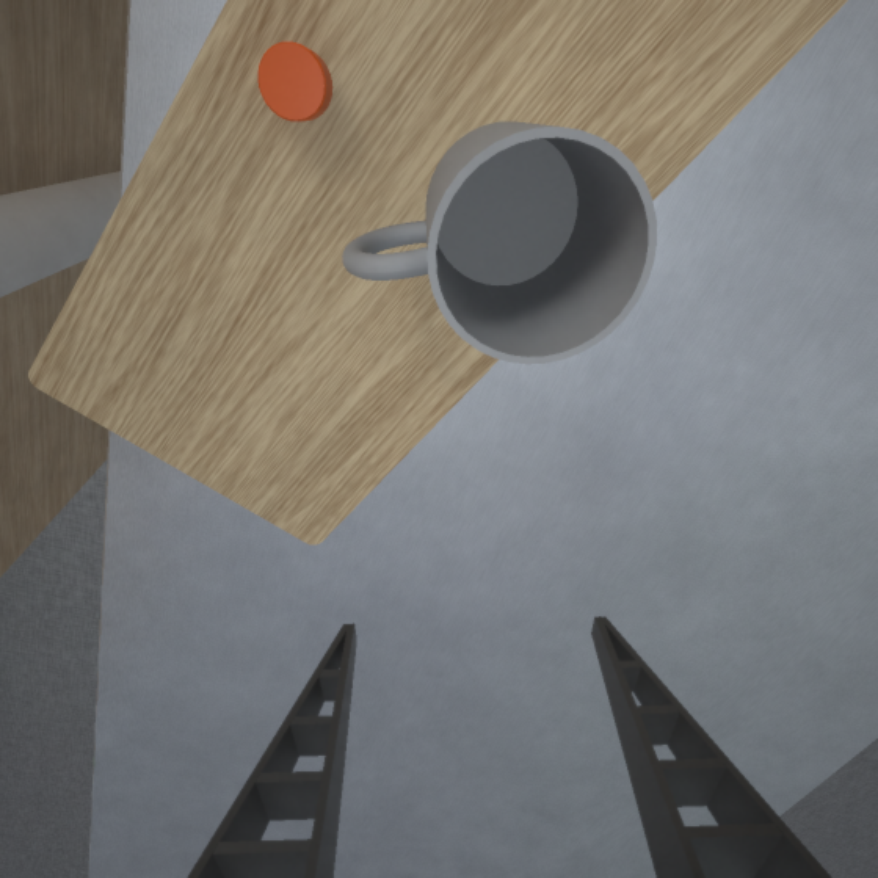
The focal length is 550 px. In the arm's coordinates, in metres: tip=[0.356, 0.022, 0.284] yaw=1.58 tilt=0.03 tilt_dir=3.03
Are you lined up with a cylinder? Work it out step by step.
Cylinder: at (295, 82)
Where the gripper would land: (444, 340)
Error right in the picture ≈ -0.064 m
Error up in the picture ≈ 0.126 m
Picture right, in the arm's axes = (cos(yaw), sin(yaw)) = (cos(1.58), sin(1.58)) = (-0.009, 1.000)
Picture up, in the arm's axes = (-sin(yaw), cos(yaw)) = (-1.000, -0.009)
Move = error right × picture right + error up × picture up = -0.064 × (-0.009, 1.000) + 0.126 × (-1.000, -0.009) = (-0.125, -0.065) m
Target = tip + move = (0.356, 0.022) + (-0.125, -0.065) = (0.231, -0.043) m
Distance to move = √((-0.125)² + (-0.065)²) = 0.141 m
Lined up (within 0.02 m)? 0.141 ≥ 0.02, so no
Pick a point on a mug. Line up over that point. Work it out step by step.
Mug: at (526, 240)
Where the gripper would land: (444, 340)
Error right in the picture ≈ 0.043 m
Error up in the picture ≈ 0.056 m
Picture right, in the arm's axes = (cos(yaw), sin(yaw)) = (cos(1.58), sin(1.58)) = (-0.009, 1.000)
Picture up, in the arm's axes = (-sin(yaw), cos(yaw)) = (-1.000, -0.009)
Move = error right × picture right + error up × picture up = 0.043 × (-0.009, 1.000) + 0.056 × (-1.000, -0.009) = (-0.056, 0.042) m
Target = tip + move = (0.356, 0.022) + (-0.056, 0.042) = (0.300, 0.064) m
Distance to move = √((-0.056)² + 0.042²) = 0.070 m
Lined up before moving (within 0.02 m)? 0.070 ≥ 0.02, so no
